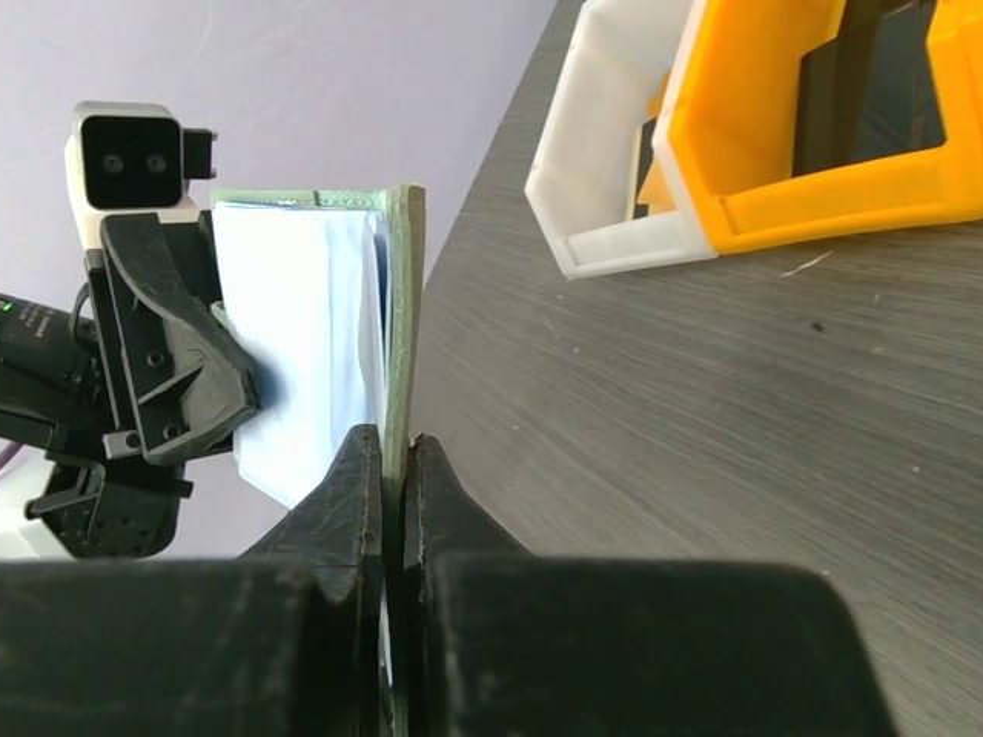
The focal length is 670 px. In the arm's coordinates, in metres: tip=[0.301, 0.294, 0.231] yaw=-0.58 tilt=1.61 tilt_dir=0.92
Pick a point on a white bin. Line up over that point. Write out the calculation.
White bin: pixel (622, 52)
Spot straight below the gripper: (908, 648)
Gap right in the image ≈ 0.036 m (measured in the arm's xy plane; from this camera angle, the point appears left of the landing spot)
Gap up in the image ≈ 0.368 m
Image right, in the arm's axes = (cos(yaw), sin(yaw)) = (cos(-0.58), sin(-0.58)) = (0.836, -0.548)
Image up, in the arm's axes = (-sin(yaw), cos(yaw)) = (0.548, 0.836)
Move = gap right × image right + gap up × image up = 0.036 × (0.836, -0.548) + 0.368 × (0.548, 0.836) = (0.232, 0.288) m
New position = tip + move = (0.301, 0.294) + (0.232, 0.288) = (0.533, 0.582) m
Distance to move = √(0.232² + 0.288²) = 0.370 m
Lined up before moving (within 0.02 m)? 0.370 ≥ 0.02, so no
